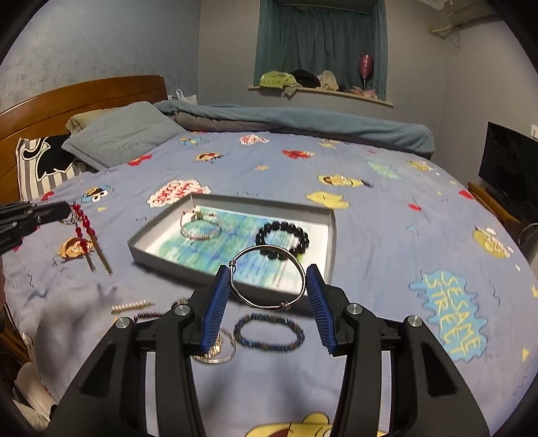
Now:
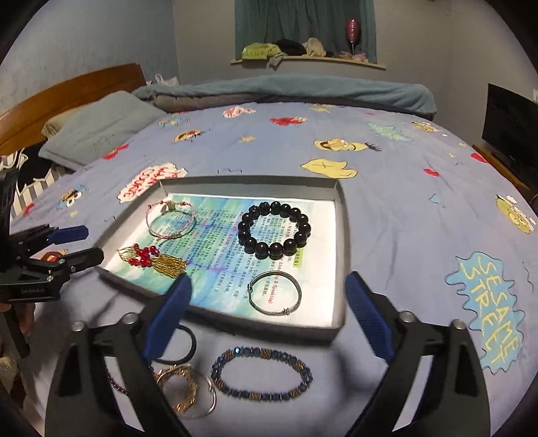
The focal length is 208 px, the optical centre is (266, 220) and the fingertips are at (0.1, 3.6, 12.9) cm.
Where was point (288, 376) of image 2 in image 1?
[288, 334]
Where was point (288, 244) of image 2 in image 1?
[292, 251]
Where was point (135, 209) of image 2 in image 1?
[168, 214]
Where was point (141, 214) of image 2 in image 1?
[172, 219]
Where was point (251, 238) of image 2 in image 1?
[265, 245]
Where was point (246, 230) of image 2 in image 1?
[262, 240]
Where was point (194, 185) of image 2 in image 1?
[219, 202]
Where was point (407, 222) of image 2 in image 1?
[383, 243]
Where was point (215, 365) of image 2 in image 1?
[236, 325]
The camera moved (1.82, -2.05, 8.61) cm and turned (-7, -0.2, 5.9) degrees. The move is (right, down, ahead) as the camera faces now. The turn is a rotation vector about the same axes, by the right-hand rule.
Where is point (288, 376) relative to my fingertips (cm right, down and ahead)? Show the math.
In image 1: (288, 334)
Lens distortion: too large to triangulate
Depth by eye ≈ 11.8 cm
Right of the camera ≈ 1.6 cm
Down from the camera ≈ 11.3 cm
Offset = (right, down, depth) - fingertips = (1.6, 11.3, 11.8) - (0.1, 3.6, 12.9) = (1.5, 7.7, -1.1) cm
Would the fingertips close on that exact spot? no
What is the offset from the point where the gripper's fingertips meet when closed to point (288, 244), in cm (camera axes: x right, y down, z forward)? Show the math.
In image 1: (292, 251)
Lens distortion: small
Corrected for the turn = (292, 251) rotated by (7, 0.2, -5.9) degrees = (294, 223)
Disparity in y = 223 - 244 = -21 px
Pixels from centre = 223 - 220 = 3 px
Depth = (focal length · move down - pixels from centre · move ahead) / disparity = (208 · (-2.05) - 3 · 8.61) / (-21) = (-426.4 - 25.83) / (-21) = -452.23 / (-21) = 21.5 cm
Right of the camera = (x - centre x) · depth / focal length = (288 - 266) · 21.5 / 208 = 2.3 cm
Down from the camera = (y - centre y) · depth / focal length = (244 - 220) · 21.5 / 208 = 2.5 cm
Offset = (right, down, depth) - fingertips = (2.3, 2.5, 21.5) - (0.1, 3.6, 12.9) = (2.2, -1.1, 8.6) cm
Would the fingertips close on that exact spot? no
